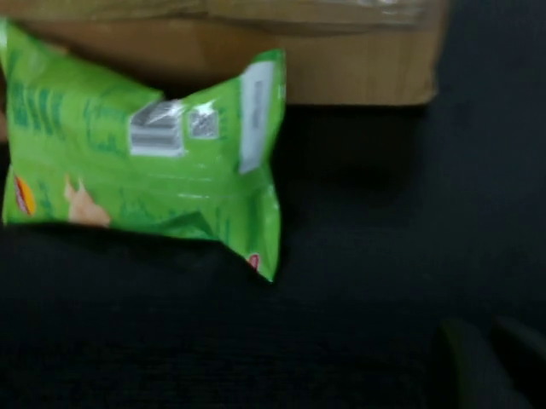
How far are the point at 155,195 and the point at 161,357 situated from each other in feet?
0.324

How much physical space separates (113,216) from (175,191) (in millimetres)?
49

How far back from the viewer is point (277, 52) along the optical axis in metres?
0.303

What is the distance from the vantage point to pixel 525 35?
0.407 m

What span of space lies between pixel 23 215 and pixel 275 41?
0.206 meters

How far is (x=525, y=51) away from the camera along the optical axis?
399 millimetres

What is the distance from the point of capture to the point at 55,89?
1.062ft

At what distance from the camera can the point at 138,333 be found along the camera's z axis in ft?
1.041

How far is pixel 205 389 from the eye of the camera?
300 millimetres

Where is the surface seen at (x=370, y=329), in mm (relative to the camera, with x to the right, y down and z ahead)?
(59, 68, 308)

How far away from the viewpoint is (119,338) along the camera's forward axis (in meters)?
0.317

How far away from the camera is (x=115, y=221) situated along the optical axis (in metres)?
0.341

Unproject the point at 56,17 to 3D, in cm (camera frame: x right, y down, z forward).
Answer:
(-13.2, -12.2, 32.0)

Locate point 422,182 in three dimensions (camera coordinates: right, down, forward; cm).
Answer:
(10.2, -2.2, 34.9)

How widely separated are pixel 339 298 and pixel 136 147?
0.153m

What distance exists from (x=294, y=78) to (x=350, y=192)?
9.0 cm

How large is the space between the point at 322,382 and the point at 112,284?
14.5 centimetres

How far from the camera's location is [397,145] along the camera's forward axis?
364 millimetres
